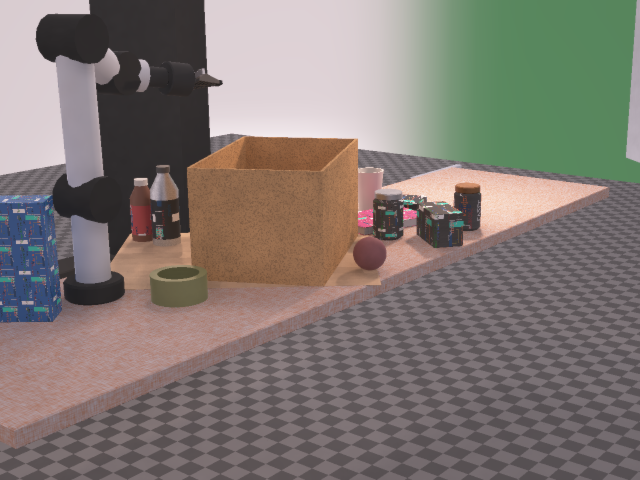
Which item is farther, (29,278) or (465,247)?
(465,247)

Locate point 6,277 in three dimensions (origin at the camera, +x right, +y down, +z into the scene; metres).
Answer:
(-0.529, 0.063, 1.636)

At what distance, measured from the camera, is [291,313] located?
1.682 metres

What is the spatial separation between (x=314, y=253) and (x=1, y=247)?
556 millimetres

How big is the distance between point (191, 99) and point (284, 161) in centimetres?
108.4

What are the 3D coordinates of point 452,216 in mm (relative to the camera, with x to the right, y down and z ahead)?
(282, -50, 2065)

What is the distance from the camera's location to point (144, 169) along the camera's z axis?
3.301 m

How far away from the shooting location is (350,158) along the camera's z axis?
2046mm

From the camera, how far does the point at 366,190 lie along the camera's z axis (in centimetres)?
236.9

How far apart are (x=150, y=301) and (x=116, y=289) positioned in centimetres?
6.5

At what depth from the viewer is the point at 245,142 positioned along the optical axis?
7.134ft

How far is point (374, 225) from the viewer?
2.148m

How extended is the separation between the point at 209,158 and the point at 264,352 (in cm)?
160.8

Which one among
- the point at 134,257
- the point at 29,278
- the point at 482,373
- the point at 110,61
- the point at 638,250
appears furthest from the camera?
the point at 638,250

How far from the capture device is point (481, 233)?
2189 millimetres

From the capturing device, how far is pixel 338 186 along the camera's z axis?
192.6cm

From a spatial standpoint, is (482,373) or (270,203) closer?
(270,203)
